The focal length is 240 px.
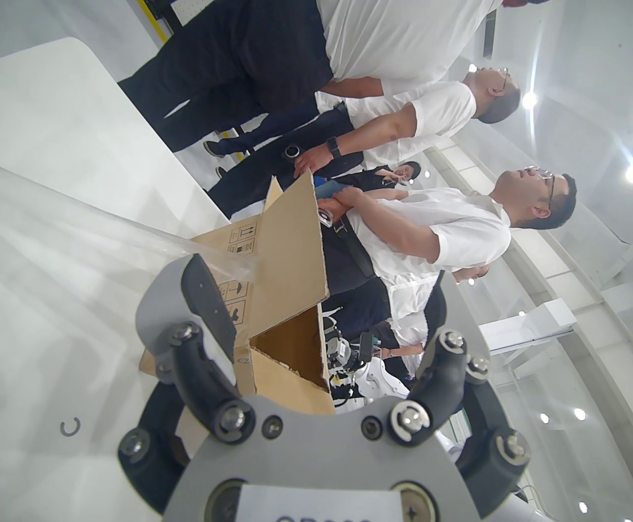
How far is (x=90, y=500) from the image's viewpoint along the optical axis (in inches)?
7.73

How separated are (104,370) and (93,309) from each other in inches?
2.84

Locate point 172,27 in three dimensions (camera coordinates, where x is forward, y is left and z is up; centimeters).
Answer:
(153.6, 106.2, 166.8)

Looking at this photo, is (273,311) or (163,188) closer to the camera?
(273,311)

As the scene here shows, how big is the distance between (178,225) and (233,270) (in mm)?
221

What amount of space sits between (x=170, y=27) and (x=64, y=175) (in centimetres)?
216.7

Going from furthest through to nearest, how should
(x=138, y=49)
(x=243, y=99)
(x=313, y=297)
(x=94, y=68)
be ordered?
1. (x=138, y=49)
2. (x=243, y=99)
3. (x=94, y=68)
4. (x=313, y=297)

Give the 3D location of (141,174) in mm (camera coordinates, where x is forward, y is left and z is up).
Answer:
(380, 300, 146)

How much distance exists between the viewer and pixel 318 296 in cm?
21.4

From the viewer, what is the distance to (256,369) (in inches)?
10.08

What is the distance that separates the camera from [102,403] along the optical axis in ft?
0.796

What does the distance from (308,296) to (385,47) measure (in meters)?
0.788

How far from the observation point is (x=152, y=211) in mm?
384

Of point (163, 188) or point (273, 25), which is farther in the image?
point (273, 25)

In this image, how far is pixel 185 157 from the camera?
1.536 m

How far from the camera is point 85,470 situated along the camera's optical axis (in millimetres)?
204

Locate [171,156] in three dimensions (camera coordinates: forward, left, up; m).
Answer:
(0.464, 0.301, 0.212)

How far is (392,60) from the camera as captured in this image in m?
0.673

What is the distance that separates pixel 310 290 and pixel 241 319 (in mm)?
109

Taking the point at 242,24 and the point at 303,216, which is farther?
the point at 242,24

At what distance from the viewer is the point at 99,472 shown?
8.47 inches

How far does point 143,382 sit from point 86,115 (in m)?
0.379

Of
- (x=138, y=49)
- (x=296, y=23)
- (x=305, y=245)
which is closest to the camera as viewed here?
(x=305, y=245)
